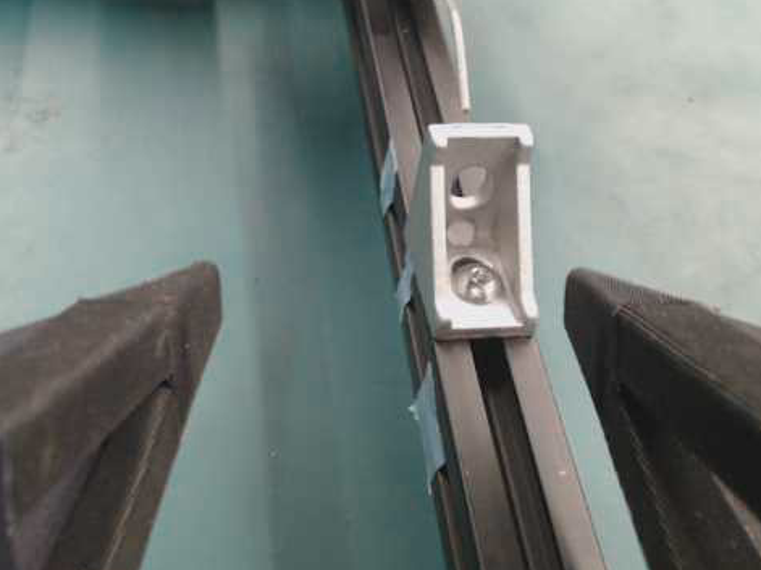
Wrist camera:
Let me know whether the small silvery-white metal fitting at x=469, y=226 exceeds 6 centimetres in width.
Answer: no
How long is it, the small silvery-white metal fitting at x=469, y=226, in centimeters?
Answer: 3.7
